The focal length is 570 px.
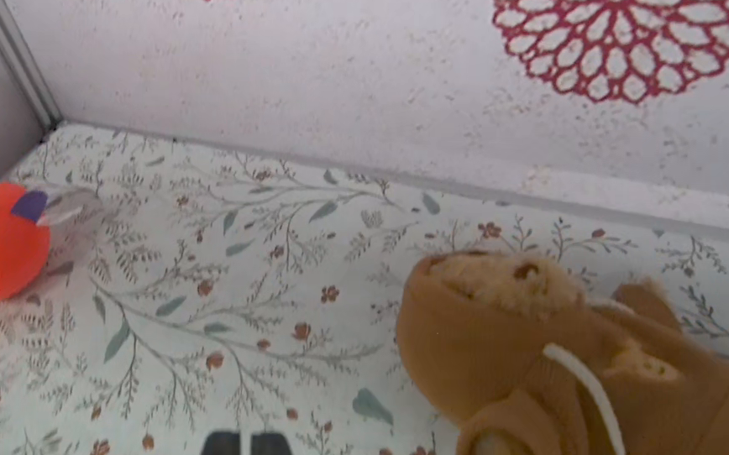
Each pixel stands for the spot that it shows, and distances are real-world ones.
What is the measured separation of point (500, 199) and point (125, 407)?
1.195ft

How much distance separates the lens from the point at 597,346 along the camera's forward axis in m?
0.351

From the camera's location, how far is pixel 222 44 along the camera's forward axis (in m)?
0.582

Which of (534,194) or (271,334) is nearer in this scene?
(271,334)

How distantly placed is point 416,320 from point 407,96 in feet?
0.789

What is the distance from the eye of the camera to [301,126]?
621mm

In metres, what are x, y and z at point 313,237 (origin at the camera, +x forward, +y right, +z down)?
(0.540, -0.051, 0.006)

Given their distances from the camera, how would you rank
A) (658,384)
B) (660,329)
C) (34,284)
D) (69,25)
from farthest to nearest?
(69,25), (34,284), (660,329), (658,384)

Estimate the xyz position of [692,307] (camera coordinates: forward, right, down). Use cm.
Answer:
(45.2, 21.7, 4.6)

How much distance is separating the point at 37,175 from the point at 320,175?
1.277ft

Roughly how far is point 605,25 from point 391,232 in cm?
22.7

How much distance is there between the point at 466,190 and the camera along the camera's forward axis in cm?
56.0

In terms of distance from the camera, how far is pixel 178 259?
54.1cm

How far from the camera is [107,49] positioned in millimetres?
651

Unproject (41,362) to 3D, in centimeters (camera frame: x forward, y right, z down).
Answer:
(47.8, -29.1, 11.4)

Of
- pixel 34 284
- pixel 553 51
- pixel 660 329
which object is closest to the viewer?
pixel 660 329

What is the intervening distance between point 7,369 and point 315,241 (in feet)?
0.991

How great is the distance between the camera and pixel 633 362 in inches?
13.55

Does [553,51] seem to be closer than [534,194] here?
Yes

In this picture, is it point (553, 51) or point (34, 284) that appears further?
point (34, 284)

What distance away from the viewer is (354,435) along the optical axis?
414 mm

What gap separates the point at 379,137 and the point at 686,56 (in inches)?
10.20

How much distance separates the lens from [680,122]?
480 millimetres
